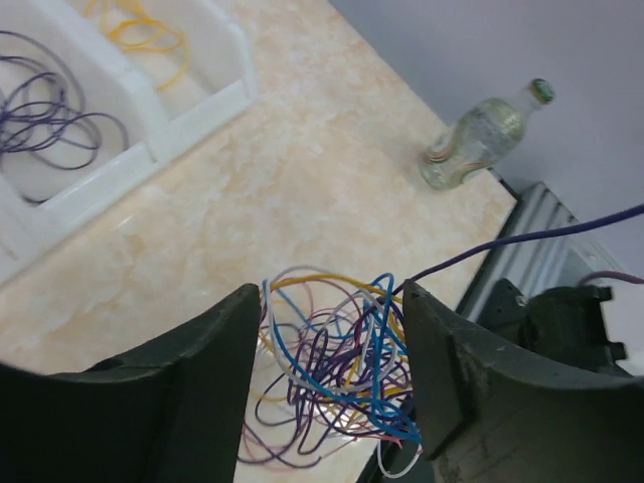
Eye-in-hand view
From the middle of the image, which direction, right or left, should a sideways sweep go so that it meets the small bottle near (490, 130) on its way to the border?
Right.
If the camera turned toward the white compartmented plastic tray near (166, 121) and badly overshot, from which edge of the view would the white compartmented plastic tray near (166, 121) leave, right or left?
Right.
